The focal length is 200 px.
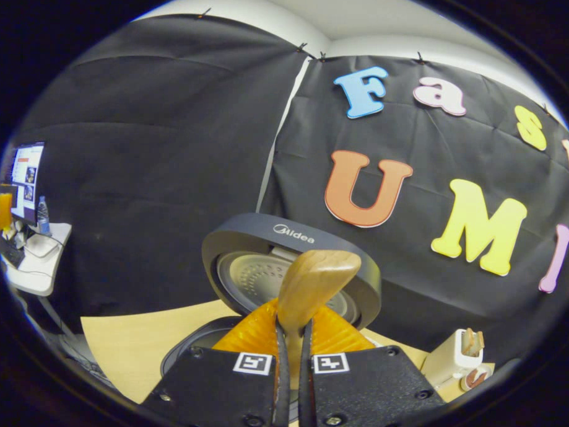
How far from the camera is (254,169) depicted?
0.820 metres

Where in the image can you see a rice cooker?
(288,243)

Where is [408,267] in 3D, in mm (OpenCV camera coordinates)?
(423, 204, 562)

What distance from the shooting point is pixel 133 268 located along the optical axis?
0.760 meters

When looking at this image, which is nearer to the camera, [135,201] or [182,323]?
[182,323]

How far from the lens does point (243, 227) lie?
0.569 feet

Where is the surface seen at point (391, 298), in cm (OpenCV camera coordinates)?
(37.7, 33.5, 56.7)

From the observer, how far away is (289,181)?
2.607 ft

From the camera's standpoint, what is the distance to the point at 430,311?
467 mm

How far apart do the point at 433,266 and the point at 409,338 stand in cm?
31.8

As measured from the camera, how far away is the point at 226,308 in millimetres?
575

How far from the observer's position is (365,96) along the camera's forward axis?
0.682 metres

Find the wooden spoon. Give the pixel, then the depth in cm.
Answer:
(313, 285), 8.7 cm

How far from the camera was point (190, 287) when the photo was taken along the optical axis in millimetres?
936

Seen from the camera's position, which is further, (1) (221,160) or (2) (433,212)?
(1) (221,160)

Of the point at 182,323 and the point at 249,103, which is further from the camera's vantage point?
the point at 249,103

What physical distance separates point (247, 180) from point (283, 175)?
15.3 cm

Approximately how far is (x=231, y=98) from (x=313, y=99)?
1.306 ft

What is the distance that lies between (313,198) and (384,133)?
42.1 centimetres
